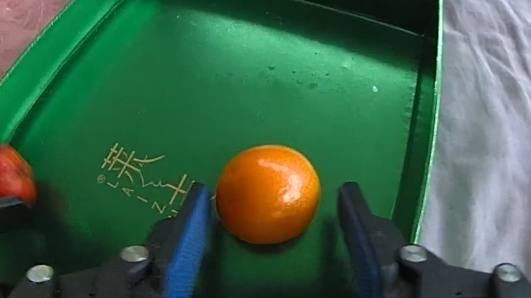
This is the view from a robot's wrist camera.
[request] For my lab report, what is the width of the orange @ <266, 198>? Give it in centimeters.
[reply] 3.7 centimetres
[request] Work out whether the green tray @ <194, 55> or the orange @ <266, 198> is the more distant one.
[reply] The green tray
